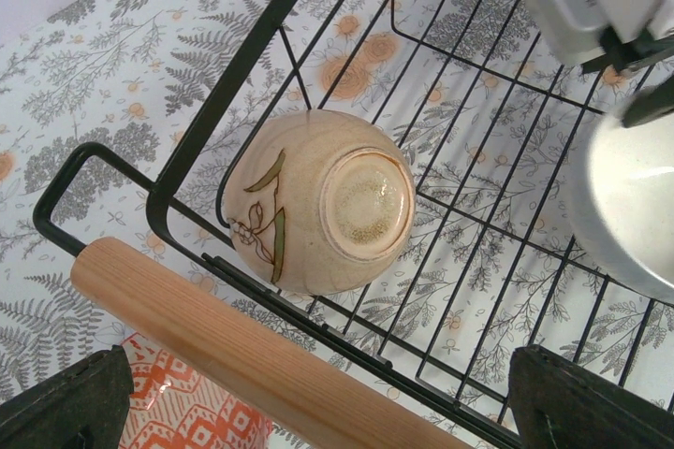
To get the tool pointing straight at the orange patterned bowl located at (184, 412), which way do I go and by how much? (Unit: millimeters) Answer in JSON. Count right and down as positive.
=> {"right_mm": -89, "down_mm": 163}
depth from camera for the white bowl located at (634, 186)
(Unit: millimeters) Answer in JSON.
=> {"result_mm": 245}
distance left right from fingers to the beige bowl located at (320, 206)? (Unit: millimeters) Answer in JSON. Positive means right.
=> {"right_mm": 2}
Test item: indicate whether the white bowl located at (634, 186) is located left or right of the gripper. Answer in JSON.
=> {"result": "right"}
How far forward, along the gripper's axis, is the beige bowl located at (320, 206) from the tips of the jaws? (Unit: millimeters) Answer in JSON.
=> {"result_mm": 113}
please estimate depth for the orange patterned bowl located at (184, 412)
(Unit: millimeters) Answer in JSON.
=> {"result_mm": 277}
